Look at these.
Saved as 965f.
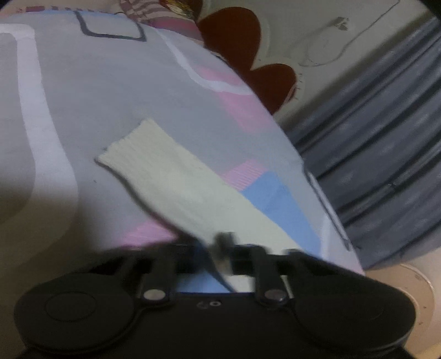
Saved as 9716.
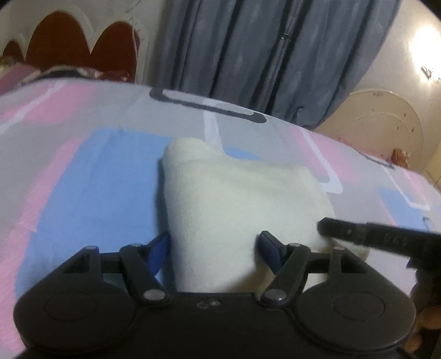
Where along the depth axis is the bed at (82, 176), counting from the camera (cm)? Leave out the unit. 15.8
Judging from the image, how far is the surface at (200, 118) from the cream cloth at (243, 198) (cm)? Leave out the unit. 20.0
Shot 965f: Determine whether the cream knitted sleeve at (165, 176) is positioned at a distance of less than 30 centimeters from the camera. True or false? True
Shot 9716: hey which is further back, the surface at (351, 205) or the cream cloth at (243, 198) surface at (351, 205)
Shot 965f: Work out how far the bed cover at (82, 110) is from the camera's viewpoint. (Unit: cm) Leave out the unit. 11.9
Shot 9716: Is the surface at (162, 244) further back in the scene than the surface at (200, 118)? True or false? False
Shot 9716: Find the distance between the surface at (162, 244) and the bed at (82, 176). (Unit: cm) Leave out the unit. 10.5
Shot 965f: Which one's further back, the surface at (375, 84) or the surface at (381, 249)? surface at (381, 249)
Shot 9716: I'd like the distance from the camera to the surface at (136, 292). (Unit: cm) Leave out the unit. 6.1
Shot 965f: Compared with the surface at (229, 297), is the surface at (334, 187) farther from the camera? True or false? True
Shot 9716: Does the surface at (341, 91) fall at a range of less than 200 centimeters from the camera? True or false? True
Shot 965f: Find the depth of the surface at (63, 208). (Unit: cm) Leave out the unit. 8.7
